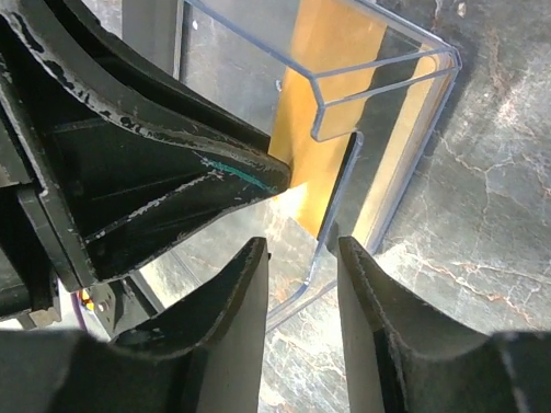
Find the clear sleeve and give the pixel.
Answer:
[414, 113]

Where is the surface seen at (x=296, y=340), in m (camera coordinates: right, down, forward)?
(0.011, 0.070, 0.251)

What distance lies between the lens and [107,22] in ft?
0.963

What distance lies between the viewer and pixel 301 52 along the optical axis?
7.01 inches

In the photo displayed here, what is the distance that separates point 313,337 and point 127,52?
158 mm

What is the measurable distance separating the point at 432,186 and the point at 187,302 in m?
0.097

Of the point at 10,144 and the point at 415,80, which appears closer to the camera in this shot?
the point at 10,144

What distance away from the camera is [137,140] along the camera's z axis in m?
0.142

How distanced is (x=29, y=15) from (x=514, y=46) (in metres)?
0.116

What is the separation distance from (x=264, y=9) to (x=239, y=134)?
53mm

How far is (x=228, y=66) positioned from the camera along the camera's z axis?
0.713ft

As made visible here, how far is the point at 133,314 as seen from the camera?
0.437 m

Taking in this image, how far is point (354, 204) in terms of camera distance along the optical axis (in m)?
0.186

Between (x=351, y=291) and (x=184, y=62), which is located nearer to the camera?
(x=351, y=291)

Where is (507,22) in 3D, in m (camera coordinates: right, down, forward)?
(0.062, -0.049, 0.120)

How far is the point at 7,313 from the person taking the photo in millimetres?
138

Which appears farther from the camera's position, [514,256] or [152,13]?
[152,13]

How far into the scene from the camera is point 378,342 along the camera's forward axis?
0.228ft
